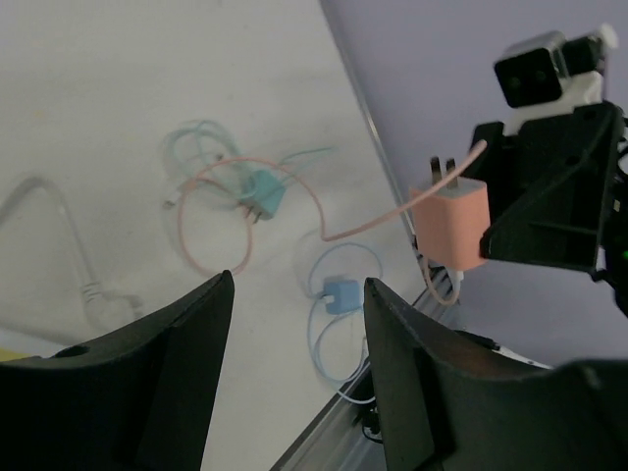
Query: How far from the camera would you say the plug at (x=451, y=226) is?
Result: Roughly 19.5 cm
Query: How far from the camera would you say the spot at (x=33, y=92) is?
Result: Roughly 31.5 cm
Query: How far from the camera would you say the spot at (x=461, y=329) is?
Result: Roughly 80.8 cm
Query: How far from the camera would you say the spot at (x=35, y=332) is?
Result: Roughly 28.3 cm
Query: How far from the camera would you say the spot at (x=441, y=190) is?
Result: Roughly 20.1 cm
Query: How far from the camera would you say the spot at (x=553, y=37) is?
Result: Roughly 25.5 cm
